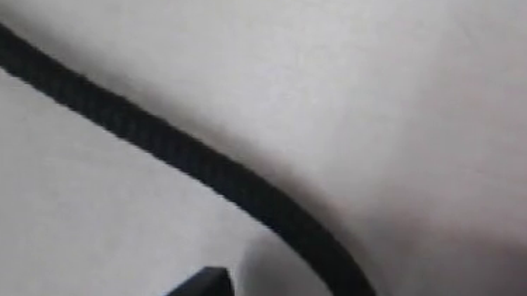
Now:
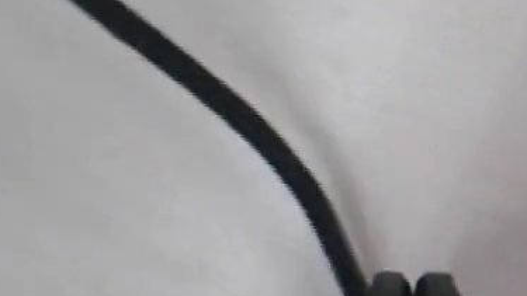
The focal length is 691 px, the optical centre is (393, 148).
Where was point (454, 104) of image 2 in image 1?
[254, 106]
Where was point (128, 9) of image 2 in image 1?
out of view
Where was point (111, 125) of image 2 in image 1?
out of view
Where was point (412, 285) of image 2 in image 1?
on the gripper
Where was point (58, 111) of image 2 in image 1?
out of view
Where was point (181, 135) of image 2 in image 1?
out of view
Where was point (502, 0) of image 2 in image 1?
out of view
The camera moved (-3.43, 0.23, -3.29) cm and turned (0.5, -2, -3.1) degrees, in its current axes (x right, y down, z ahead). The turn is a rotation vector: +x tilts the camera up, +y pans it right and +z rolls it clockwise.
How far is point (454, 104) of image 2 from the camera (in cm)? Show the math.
Same point in image 1: (254, 106)
Lens distortion: small
Corrected for the turn = (254, 106) rotated by (-0.5, 2, 3.1) degrees = (281, 106)
Disparity in x = 281 - 454 = -173 px
Pixels from centre = 281 - 393 = -112 px
Depth = (focal length · move right - pixels from centre · move ahead) / disparity = (691 · (-3.43) - (-112) · (-3.29)) / (-173) = (-2370.13 - 368.48) / (-173) = -2738.61 / (-173) = 15.8 cm
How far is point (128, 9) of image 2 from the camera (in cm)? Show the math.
Same point in image 1: out of view, so can't triangulate
Depth ≈ 16.7 cm
